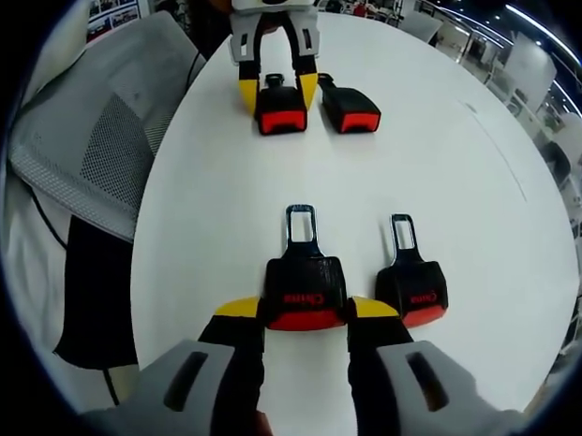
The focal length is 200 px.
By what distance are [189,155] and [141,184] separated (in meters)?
0.07

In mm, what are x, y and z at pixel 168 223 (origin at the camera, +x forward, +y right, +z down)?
(155, -111, 5)

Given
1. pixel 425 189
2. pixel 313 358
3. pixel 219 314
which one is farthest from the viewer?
pixel 425 189

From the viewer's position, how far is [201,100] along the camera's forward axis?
0.818 feet

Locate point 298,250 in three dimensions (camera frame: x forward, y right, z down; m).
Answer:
(0.139, 0.005, 0.023)

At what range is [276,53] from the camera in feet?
1.15

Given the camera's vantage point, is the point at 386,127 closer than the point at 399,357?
No

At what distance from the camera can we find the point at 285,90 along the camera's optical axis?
19.7cm

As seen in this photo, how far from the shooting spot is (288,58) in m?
0.33

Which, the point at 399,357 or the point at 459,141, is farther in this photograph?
the point at 459,141

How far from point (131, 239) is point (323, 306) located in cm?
19.3

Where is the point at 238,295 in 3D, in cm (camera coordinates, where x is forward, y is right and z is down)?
(13.1, -3.8, 5.5)

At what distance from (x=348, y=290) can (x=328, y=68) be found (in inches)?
15.00

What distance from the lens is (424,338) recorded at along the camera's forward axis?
0.11 m

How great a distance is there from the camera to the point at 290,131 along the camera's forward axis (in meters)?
0.20

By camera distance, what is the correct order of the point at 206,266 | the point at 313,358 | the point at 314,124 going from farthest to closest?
1. the point at 314,124
2. the point at 206,266
3. the point at 313,358

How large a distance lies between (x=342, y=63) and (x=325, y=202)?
1.195 ft

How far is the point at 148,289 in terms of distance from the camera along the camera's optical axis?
128mm

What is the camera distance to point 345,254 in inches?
5.74

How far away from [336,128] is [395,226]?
12.3 centimetres

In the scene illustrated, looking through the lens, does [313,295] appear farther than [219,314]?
Yes

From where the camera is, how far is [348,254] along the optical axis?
14.6 centimetres

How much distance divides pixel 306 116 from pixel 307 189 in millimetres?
81
